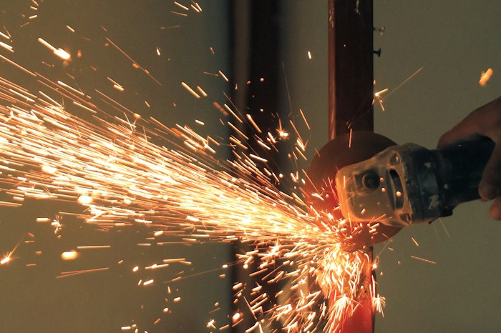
Measured from the camera, the angle grinder at pixel (391,182) is 36 inches away.
From the viewpoint of this photo, the cutting disc at pixel (327,182) is 41 inches away.
The depth of the point at (44,4) is 53 inches.
When the point at (409,171) and the point at (74,41) are compared by camera distance, the farther is the point at (74,41).
